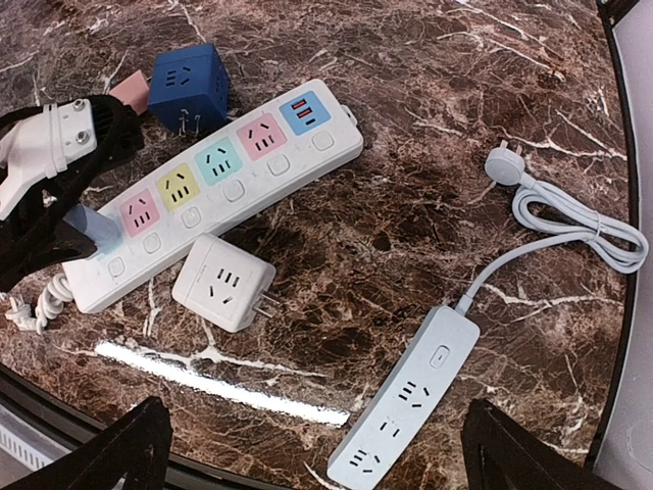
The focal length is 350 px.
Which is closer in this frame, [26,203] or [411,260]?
[26,203]

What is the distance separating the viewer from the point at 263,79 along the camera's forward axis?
32.1cm

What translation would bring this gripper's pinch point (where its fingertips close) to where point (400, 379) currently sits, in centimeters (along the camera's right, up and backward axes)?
(6.5, -5.3, -16.2)

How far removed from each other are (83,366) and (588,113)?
62.9 centimetres

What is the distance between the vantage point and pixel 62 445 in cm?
27.9

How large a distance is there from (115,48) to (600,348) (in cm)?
65.8

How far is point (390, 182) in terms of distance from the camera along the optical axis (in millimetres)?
304

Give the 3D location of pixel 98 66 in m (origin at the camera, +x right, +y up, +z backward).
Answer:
(-0.271, 0.221, -0.336)

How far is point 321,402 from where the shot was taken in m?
0.282

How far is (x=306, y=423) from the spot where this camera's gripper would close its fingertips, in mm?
213

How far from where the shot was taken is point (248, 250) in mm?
301

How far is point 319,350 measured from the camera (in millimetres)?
288

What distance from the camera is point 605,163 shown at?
298 millimetres

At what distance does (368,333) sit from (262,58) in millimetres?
288

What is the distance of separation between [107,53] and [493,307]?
0.518 meters

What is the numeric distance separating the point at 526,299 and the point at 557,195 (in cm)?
10.3

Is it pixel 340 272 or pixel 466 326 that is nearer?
pixel 466 326

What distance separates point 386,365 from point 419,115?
0.232 m

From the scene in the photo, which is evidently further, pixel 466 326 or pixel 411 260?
pixel 411 260

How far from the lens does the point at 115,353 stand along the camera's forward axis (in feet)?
0.961

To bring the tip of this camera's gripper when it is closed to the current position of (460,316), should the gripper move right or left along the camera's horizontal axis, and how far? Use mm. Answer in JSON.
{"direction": "right", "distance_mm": 115}

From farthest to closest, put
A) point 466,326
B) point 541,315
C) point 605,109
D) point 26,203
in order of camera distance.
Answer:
point 605,109 > point 541,315 > point 466,326 > point 26,203

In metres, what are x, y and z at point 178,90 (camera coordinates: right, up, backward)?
(-0.117, 0.130, -0.259)

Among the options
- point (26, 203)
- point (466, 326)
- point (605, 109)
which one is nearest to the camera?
point (26, 203)

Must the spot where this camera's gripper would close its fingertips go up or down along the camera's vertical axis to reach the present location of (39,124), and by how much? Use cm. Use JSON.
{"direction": "up", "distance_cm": 11.8}

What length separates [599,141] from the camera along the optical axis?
30.2 cm

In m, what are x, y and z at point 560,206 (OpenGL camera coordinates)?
(0.225, 0.036, -0.268)
